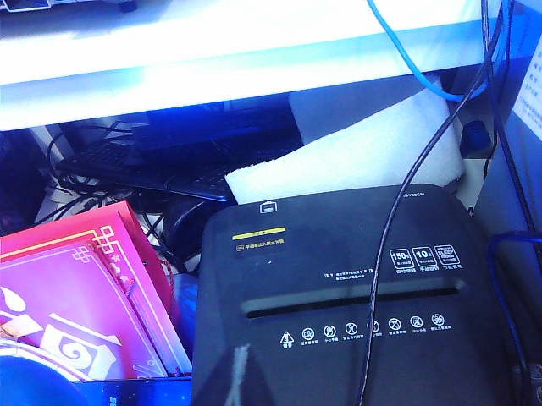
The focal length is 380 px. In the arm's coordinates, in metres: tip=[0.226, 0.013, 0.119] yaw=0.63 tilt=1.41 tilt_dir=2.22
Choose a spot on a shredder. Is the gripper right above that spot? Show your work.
Shredder: pixel (339, 295)
Going straight down, the gripper lands: below the picture
Gap right in the picture ~ 0.045 m
Gap up in the picture ~ 0.194 m
Picture right, in the arm's axes = (cos(yaw), sin(yaw)) = (cos(0.63), sin(0.63)) = (0.808, 0.589)
Picture up, in the arm's axes = (-sin(yaw), cos(yaw)) = (-0.589, 0.808)
Move = gap right * picture right + gap up * picture up = 0.045 * (0.808, 0.589) + 0.194 * (-0.589, 0.808) = (-0.078, 0.183) m
New position = tip + move = (0.226, 0.013) + (-0.078, 0.183) = (0.148, 0.196) m
Length of the move = sqrt((-0.078)**2 + 0.183**2) = 0.199 m
Lined up (within 0.02 m)? 0.199 >= 0.02, so no
